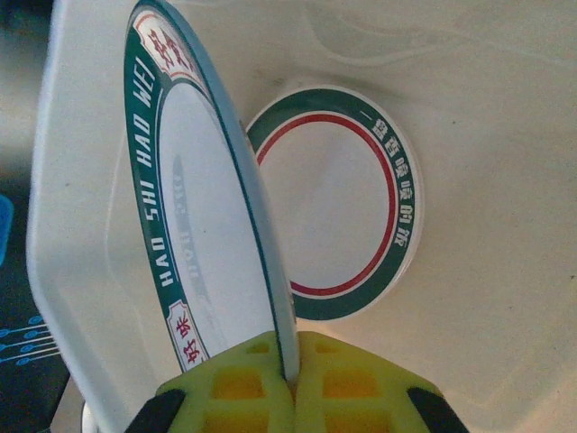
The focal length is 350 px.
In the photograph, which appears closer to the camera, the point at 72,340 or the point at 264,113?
the point at 72,340

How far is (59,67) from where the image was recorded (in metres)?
0.208

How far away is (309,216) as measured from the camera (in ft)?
0.971

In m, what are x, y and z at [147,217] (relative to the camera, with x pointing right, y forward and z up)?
(-0.084, 0.207, 0.001)

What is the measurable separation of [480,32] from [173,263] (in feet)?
0.786

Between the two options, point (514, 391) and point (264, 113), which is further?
point (264, 113)

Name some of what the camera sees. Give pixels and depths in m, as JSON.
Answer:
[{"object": "plastic bin", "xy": [505, 108], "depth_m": 0.215}]

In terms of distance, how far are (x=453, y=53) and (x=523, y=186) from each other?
9.8 cm

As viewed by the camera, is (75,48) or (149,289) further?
(149,289)

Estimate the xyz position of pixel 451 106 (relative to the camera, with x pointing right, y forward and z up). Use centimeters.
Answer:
(10.8, 23.5, 7.6)

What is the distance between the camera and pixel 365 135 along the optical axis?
25.5cm

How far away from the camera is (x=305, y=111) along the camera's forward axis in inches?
11.06

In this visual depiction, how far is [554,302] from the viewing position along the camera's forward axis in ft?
0.663

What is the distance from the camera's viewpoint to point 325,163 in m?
0.283

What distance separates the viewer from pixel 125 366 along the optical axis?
0.670ft

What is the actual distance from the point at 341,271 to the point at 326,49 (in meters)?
0.184

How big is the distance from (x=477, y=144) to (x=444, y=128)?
24mm

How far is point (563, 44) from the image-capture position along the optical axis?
197 millimetres
